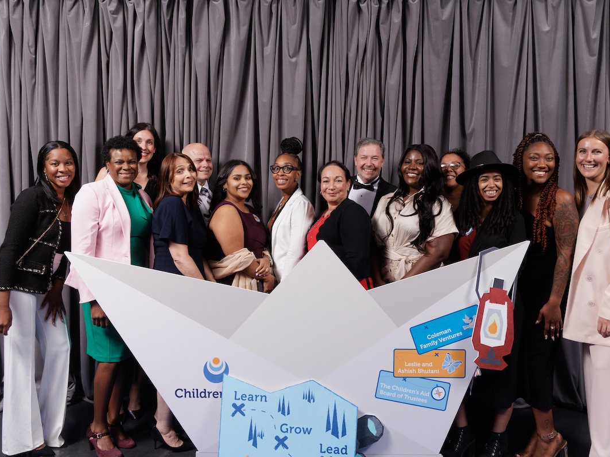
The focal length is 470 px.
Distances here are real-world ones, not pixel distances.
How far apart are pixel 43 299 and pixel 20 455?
0.79m

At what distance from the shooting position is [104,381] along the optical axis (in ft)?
7.89

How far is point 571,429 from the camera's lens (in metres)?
2.74

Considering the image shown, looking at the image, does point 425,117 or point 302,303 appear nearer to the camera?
point 302,303

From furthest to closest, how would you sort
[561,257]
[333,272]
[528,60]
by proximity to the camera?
[528,60] > [561,257] > [333,272]

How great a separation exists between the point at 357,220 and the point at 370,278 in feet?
0.94

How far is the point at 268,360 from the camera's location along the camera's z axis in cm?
189

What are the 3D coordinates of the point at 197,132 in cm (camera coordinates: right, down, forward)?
(-70, -63, 310)

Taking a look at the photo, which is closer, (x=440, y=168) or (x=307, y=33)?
(x=440, y=168)

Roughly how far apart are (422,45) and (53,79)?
2.42 meters

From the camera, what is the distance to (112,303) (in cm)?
191

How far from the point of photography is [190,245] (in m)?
2.37

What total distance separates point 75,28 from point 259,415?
271 centimetres

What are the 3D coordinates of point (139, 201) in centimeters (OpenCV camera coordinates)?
(-85, -14, 245)

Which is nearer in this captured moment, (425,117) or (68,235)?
(68,235)

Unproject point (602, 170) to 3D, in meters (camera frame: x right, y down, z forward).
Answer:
(1.37, -0.27, 2.12)

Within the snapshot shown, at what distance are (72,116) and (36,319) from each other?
139cm

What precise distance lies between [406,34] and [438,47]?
220 millimetres

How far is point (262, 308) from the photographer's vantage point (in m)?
1.87

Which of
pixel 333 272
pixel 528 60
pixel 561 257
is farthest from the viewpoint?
pixel 528 60

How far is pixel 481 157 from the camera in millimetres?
2268

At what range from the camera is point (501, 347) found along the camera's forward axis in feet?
5.92

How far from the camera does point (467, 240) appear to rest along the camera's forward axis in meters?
2.38
